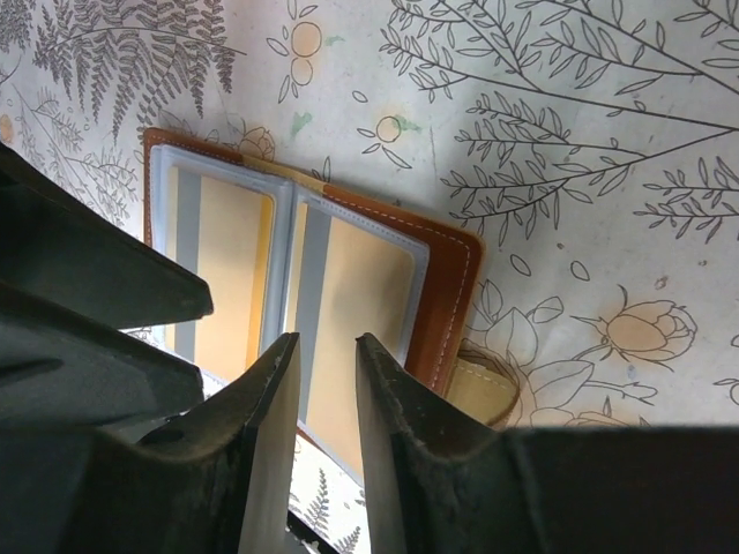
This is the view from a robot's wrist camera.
In camera coordinates, the point at column 610, row 106 has a depth of 124 mm.
The estimated depth of the point at column 432, row 158 from the camera is 151 mm.
Going straight from the point at column 610, row 106 to the point at column 432, row 158 covers 48 mm.
The range from the camera to the point at column 657, row 103 is 119 mm.
The distance from the point at column 551, row 380 to the point at column 718, row 283 is 48 mm.
The photo places the point at column 718, row 283 at a depth of 121 mm.
Between the point at column 325, row 229 and the point at column 273, row 431, the one that comes first in depth is the point at column 273, row 431.
